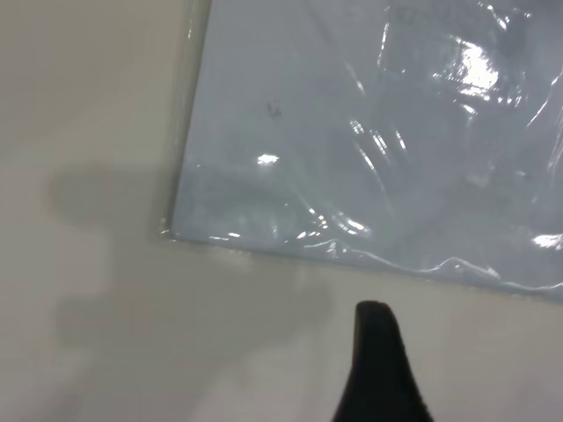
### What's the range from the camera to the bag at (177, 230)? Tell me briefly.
Around 12.2 inches.

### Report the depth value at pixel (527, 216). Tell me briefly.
The camera is 14.0 inches from pixel (527, 216).

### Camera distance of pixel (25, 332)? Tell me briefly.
About 11.4 inches.

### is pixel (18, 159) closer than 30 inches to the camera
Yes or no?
yes

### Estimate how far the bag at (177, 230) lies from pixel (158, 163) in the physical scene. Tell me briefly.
Close to 1.6 inches.

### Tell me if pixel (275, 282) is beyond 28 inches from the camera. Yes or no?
no

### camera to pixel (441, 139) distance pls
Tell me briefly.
It's roughly 13.6 inches from the lens.

